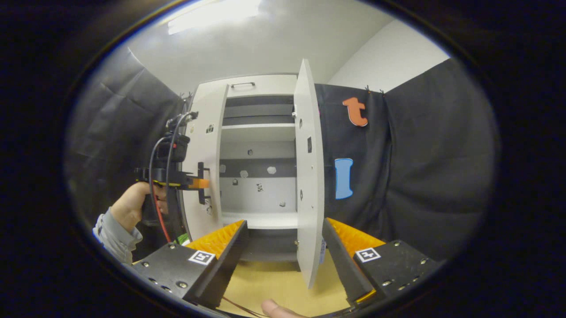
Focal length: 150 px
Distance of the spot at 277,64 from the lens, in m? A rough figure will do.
1.74 metres

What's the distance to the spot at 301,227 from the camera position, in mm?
437 millimetres

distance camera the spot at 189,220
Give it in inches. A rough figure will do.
19 inches

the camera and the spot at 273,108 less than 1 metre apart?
Yes

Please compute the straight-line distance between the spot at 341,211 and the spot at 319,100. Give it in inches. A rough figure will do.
37 inches

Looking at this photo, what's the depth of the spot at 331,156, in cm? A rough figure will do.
92 centimetres

